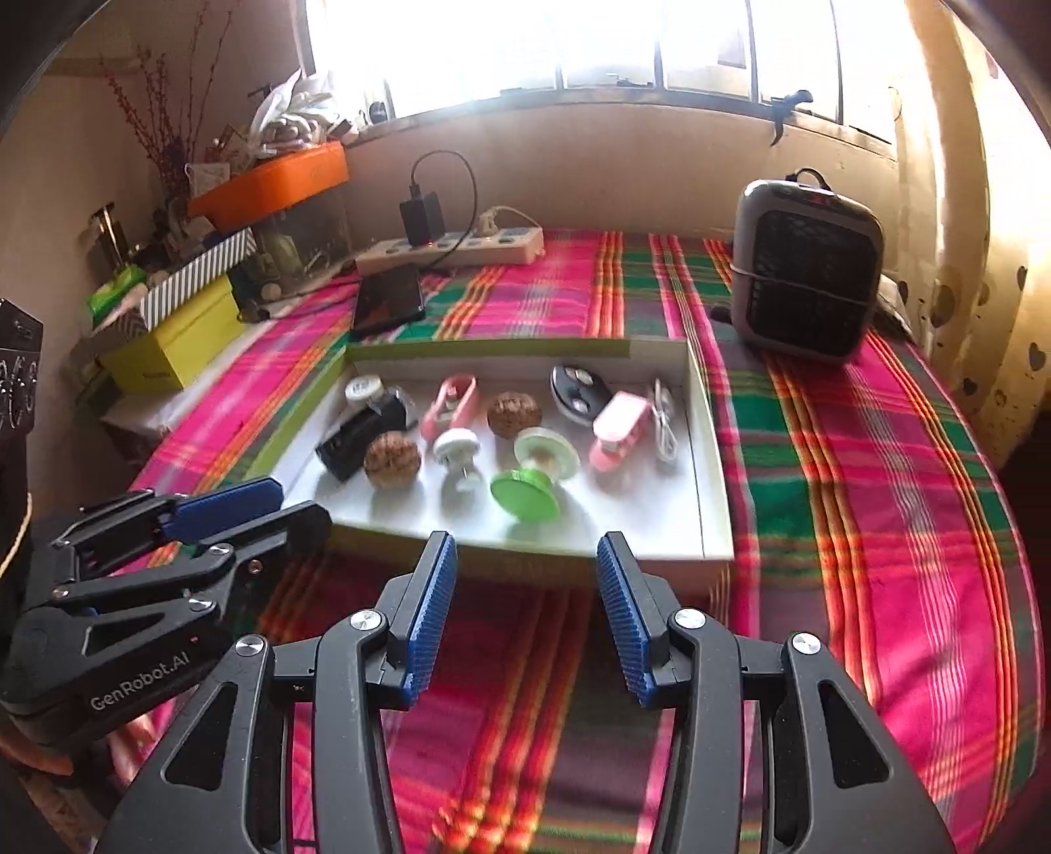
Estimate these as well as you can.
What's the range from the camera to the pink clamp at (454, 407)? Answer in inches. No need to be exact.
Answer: The pink clamp at (454, 407) sits about 10 in away.
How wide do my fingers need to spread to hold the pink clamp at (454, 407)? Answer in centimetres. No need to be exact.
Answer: It's about 3 cm across.
